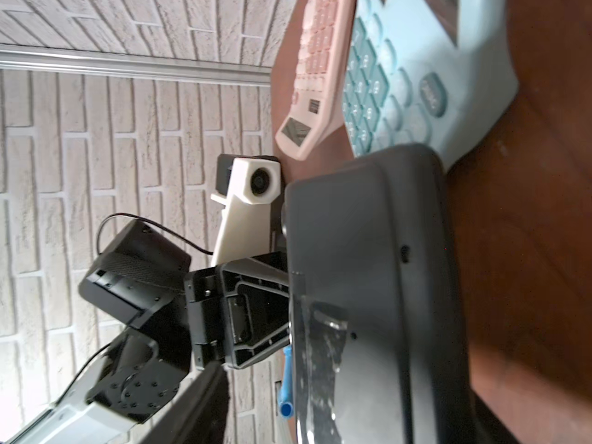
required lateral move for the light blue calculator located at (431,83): right
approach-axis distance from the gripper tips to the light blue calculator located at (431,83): 5.4 cm
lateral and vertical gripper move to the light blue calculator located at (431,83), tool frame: right 3.5 cm, then up 7.4 cm
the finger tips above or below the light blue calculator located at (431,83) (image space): below
